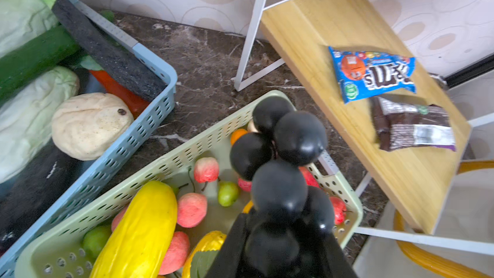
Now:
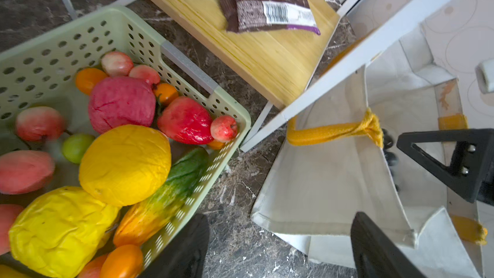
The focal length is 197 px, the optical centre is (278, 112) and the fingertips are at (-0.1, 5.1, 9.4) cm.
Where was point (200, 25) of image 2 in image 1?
[358, 139]
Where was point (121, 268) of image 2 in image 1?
out of view
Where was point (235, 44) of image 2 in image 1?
[382, 158]
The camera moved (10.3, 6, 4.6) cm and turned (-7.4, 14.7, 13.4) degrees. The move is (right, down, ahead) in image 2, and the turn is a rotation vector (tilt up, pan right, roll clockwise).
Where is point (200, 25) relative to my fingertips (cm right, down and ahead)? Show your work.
Match in image 1: (358, 139)
Lens distortion: small
Without the rotation = (358, 139) rotated by (7.4, -14.7, -13.4) degrees = (305, 100)
Shift in x = 305 - 200 = 105 px
Pixels from centre = 305 - 278 = 27 px
Depth = (focal length * move right - pixels from centre * move ahead) / shift = (197 * 10.3 - 27 * 4.6) / 105 = (2029.1 - 124.2) / 105 = 1904.9 / 105 = 18.1 cm
Right of the camera ~ -7.3 cm
Down from the camera ~ -7.6 cm
From the fingertips = (right, down, depth) - fingertips = (-7.3, -7.6, 18.1) - (-0.1, 5.1, 9.4) = (-7.2, -12.7, 8.7) cm
Between the fingers? no
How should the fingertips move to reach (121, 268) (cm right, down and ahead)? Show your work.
Match in image 1: out of view, so can't triangulate
Depth ~ 17.7 cm
Right of the camera ~ -14.2 cm
Down from the camera ~ 13.2 cm
From the fingertips = (right, down, depth) - fingertips = (-14.2, 13.2, 17.7) - (-0.1, 5.1, 9.4) = (-14.1, 8.1, 8.3) cm
Between the fingers? no
